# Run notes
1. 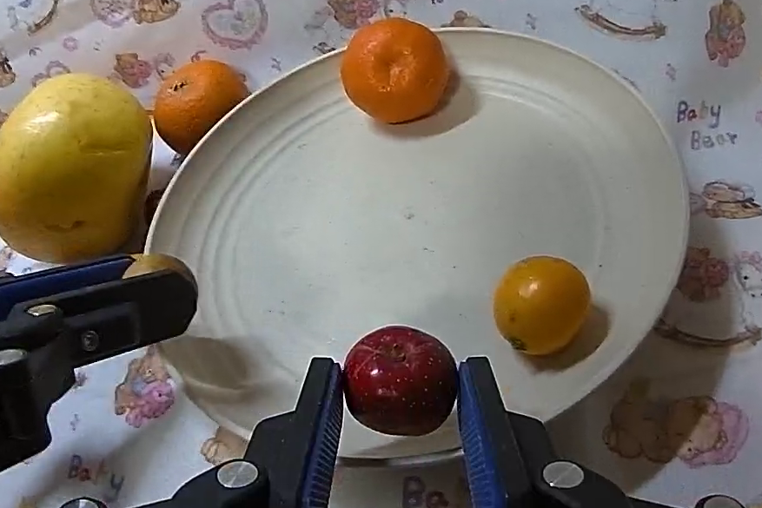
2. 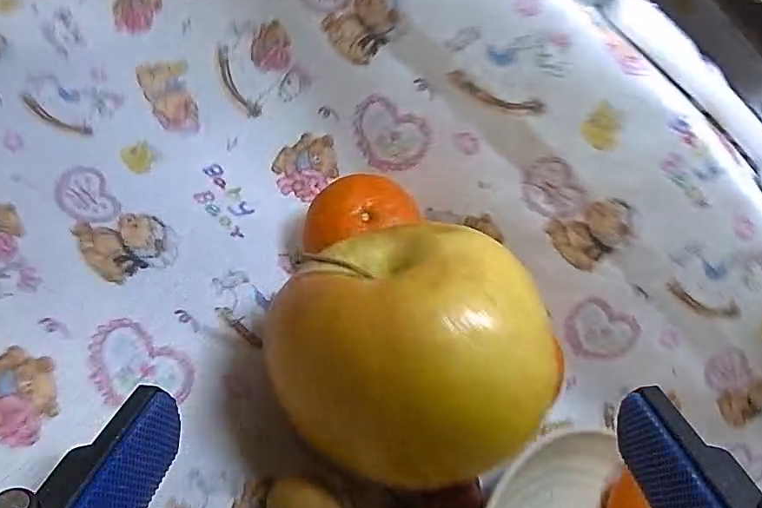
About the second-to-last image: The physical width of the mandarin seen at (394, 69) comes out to 2 in.
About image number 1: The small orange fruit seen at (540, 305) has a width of 1 in.
